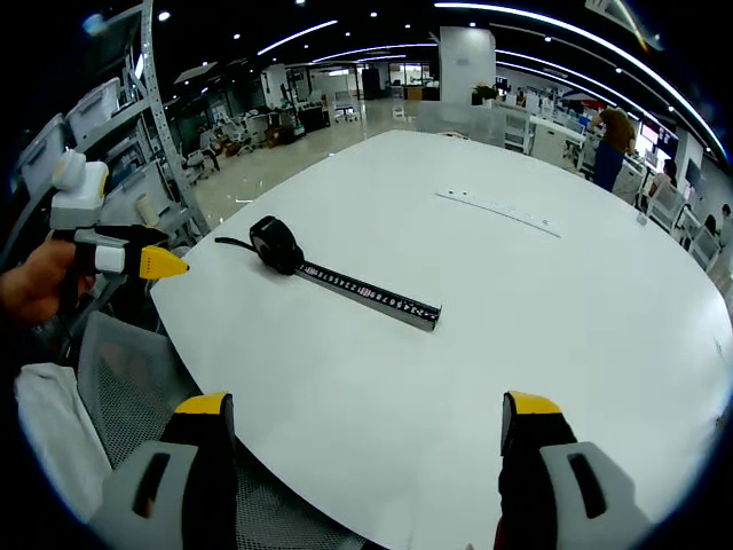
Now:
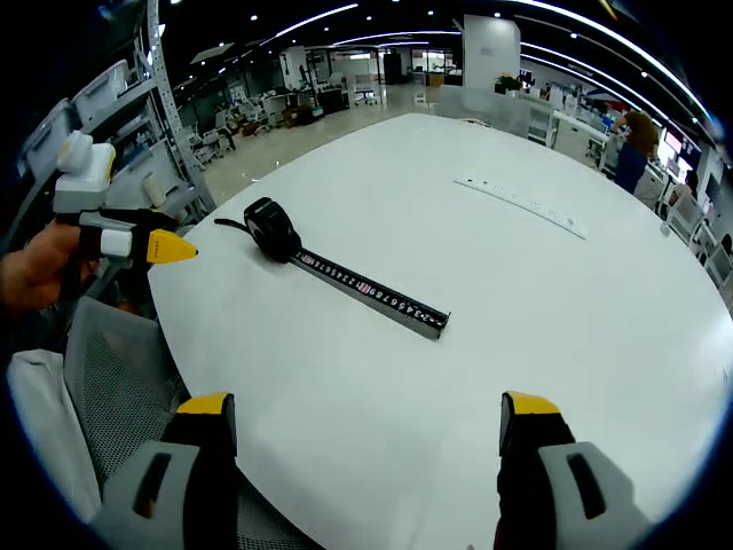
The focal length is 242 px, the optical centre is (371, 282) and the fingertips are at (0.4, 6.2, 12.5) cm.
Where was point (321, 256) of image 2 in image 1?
[323, 267]
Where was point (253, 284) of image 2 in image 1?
[259, 295]
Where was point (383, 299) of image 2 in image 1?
[382, 300]
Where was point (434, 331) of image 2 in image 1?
[429, 323]
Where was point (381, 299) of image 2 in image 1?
[381, 300]
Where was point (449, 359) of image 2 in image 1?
[444, 346]
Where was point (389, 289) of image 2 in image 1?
[387, 291]
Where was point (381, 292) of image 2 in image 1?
[381, 294]
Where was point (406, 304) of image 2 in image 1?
[402, 302]
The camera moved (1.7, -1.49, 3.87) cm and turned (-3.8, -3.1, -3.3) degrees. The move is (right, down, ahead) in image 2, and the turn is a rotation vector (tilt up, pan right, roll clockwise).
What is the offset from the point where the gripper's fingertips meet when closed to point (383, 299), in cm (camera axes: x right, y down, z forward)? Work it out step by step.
Match in image 1: (382, 300)
Lens distortion: small
Without the rotation = (382, 300) rotated by (3.8, 3.1, 3.3) degrees = (395, 285)
Disparity in y = 285 - 299 = -14 px
Pixels from centre = 285 - 282 = 3 px
Depth = (focal length × move down - pixels from centre × move ahead) / disparity = (242 × (-1.49) - 3 × 3.87) / (-14) = (-360.58 - 11.61) / (-14) = -372.19 / (-14) = 26.6 cm
Right of the camera = (x - centre x) × depth / focal length = (383 - 371) × 26.6 / 242 = 1.3 cm
Down from the camera = (y - centre y) × depth / focal length = (299 - 282) × 26.6 / 242 = 1.9 cm
From the fingertips = (right, down, depth) - fingertips = (1.3, 1.9, 26.6) - (0.4, 6.2, 12.5) = (0.9, -4.3, 14.1) cm
Would closing now pinch that exact spot? no
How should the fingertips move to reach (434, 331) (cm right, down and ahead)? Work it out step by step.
Match in image 1: (429, 323)
Lens distortion: small
Without the rotation = (429, 323) rotated by (3.8, 3.1, 3.3) degrees = (440, 311)
Disparity in y = 311 - 331 = -20 px
Pixels from centre = 311 - 282 = 29 px
Depth = (focal length × move down - pixels from centre × move ahead) / disparity = (242 × (-1.49) - 29 × 3.87) / (-20) = (-360.58 - 112.23) / (-20) = -472.81 / (-20) = 23.6 cm
Right of the camera ≈ 6.4 cm
Down from the camera ≈ 5.0 cm
From the fingertips = (right, down, depth) - fingertips = (6.4, 5.0, 23.6) - (0.4, 6.2, 12.5) = (6.0, -1.2, 11.1) cm
Would closing now pinch that exact spot? no
